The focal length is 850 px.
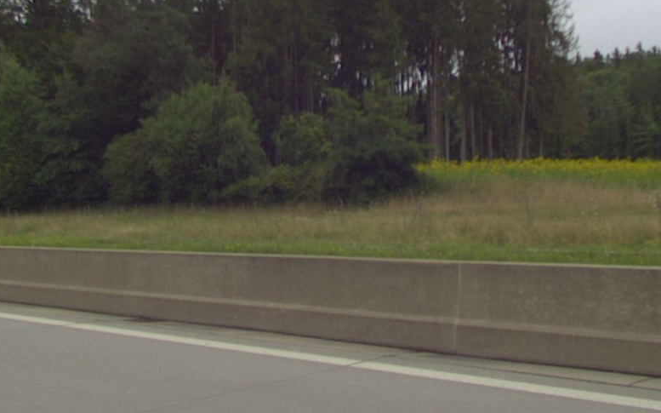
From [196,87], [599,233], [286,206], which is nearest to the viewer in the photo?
[599,233]

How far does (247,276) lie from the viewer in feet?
37.1

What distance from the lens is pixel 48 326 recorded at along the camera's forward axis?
11.5 m

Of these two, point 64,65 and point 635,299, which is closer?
point 635,299

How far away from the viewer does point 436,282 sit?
947cm

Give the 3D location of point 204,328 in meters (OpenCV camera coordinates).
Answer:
(-1.76, 1.63, 11.65)

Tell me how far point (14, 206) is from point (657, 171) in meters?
51.9

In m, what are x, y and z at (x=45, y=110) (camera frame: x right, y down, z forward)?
(-24.11, -7.88, 70.37)

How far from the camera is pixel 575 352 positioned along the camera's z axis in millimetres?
8396

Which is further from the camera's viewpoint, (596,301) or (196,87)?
(196,87)

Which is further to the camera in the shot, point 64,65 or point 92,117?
point 64,65

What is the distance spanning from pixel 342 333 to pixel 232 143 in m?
48.1

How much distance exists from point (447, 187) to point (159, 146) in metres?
22.2

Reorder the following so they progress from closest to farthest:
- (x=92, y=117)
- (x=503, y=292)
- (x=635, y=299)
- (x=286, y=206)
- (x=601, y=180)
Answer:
1. (x=635, y=299)
2. (x=503, y=292)
3. (x=601, y=180)
4. (x=286, y=206)
5. (x=92, y=117)

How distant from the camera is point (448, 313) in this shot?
368 inches

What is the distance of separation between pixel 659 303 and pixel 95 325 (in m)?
7.35

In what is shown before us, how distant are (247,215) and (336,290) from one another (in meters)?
47.0

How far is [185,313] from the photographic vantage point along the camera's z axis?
1204 cm

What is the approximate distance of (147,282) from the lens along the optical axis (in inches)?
500

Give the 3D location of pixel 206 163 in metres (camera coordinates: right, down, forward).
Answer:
(-9.21, -3.04, 61.89)

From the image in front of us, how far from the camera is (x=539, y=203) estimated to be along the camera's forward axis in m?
45.6

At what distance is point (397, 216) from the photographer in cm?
4582

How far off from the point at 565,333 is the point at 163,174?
2053 inches
